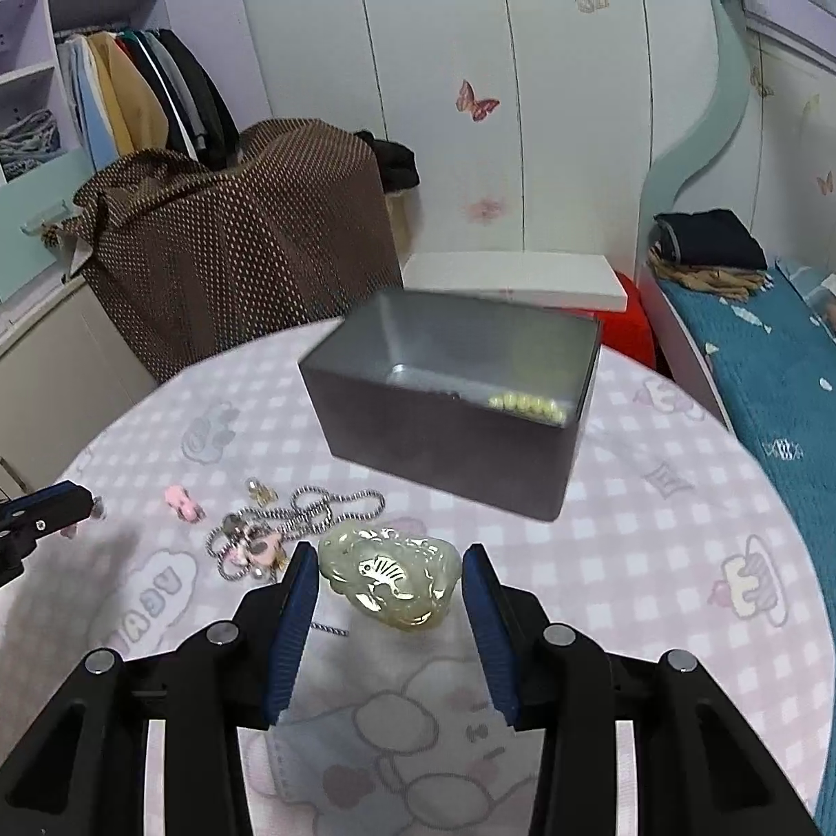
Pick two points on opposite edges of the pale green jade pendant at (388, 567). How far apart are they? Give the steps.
Actual span ≈ 2.9 cm
Edges: (377, 619), (397, 531)
Span in pixels = sqrt((397 - 377)^2 + (619 - 531)^2) = 90 px
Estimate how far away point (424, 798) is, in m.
0.124
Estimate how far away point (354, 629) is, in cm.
18.3
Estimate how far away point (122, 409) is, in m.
0.836
